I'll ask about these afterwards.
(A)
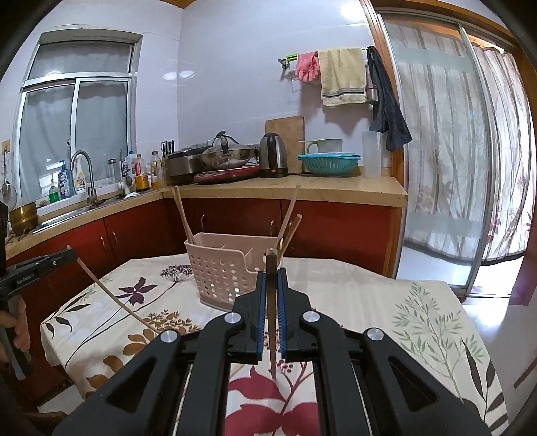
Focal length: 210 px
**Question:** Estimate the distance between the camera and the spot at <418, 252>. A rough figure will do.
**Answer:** Roughly 44 inches

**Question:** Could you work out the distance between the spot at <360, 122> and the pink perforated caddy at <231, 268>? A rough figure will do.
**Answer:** Roughly 41 inches

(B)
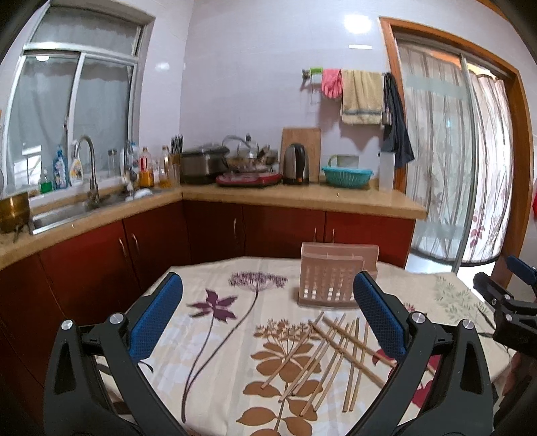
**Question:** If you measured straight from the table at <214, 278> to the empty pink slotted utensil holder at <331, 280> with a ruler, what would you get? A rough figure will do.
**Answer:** Roughly 13 inches

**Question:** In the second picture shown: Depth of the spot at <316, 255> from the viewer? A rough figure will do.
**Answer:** Roughly 17 inches

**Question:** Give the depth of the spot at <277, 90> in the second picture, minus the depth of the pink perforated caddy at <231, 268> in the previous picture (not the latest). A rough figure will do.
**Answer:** 35 inches

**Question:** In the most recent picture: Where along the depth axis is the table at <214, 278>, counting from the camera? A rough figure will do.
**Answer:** Roughly 23 inches

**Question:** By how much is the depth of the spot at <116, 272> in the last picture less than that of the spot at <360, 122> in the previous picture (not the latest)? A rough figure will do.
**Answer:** 11 inches

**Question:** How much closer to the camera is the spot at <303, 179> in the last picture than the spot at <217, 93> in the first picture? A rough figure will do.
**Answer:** 9 inches

